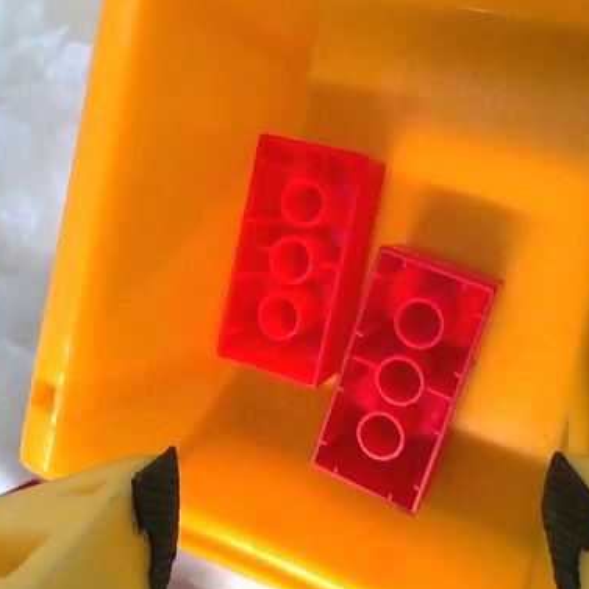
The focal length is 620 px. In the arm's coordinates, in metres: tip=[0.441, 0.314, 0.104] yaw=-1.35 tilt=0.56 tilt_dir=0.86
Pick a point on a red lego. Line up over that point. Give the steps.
Red lego: at (427, 308)
Going straight down, the gripper lands at: (448, 393)
Error right in the image ≈ -0.007 m
Error up in the image ≈ 0.020 m
Image right, in the arm's axes = (cos(yaw), sin(yaw)) = (cos(-1.35), sin(-1.35)) = (0.219, -0.976)
Image up, in the arm's axes = (-sin(yaw), cos(yaw)) = (0.976, 0.219)
Move = error right × image right + error up × image up = -0.007 × (0.219, -0.976) + 0.020 × (0.976, 0.219) = (0.018, 0.011) m
Target = tip + move = (0.441, 0.314) + (0.018, 0.011) = (0.459, 0.325) m
Length of the move = √(0.018² + 0.011²) = 0.021 m
Lined up already (within 0.02 m)? 0.021 ≥ 0.02, so no
